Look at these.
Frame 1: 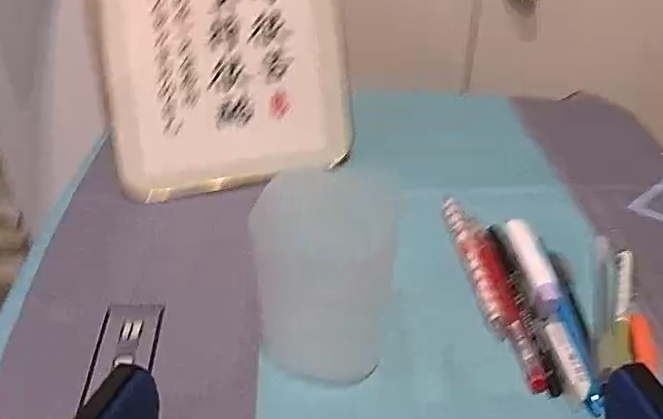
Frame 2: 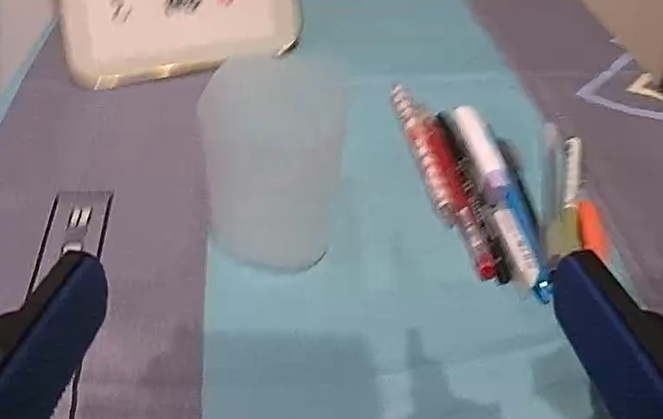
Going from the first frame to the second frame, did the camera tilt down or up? down
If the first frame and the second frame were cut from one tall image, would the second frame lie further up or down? down
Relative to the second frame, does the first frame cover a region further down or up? up
